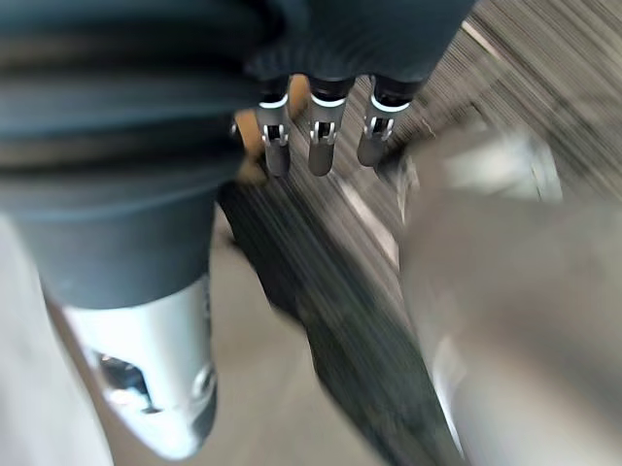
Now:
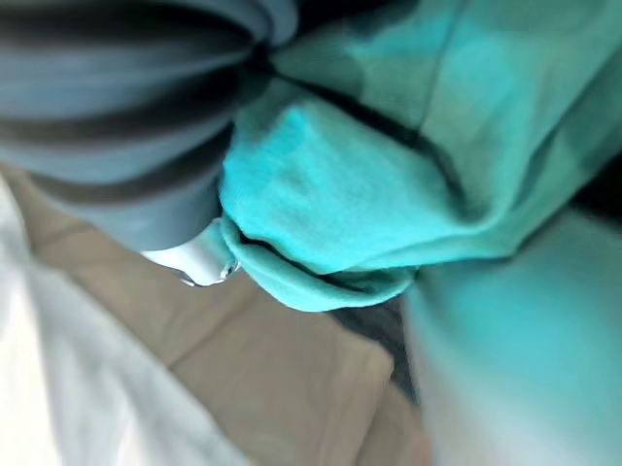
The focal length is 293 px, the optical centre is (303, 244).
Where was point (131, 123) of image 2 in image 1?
moved
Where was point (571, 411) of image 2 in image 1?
out of view
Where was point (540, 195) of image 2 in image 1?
out of view
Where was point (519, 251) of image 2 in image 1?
out of view
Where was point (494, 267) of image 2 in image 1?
out of view
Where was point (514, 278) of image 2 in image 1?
out of view
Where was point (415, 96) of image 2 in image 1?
out of view
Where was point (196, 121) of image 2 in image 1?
moved
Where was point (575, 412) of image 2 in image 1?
out of view
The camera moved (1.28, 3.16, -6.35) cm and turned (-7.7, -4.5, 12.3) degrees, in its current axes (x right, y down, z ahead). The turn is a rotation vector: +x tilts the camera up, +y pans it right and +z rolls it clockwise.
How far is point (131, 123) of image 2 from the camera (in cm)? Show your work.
Match in image 1: it moved, so can't triangulate
Depth ≈ 6.0 cm
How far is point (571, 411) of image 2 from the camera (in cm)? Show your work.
Match in image 1: out of view, so can't triangulate
Depth ≈ 6.6 cm
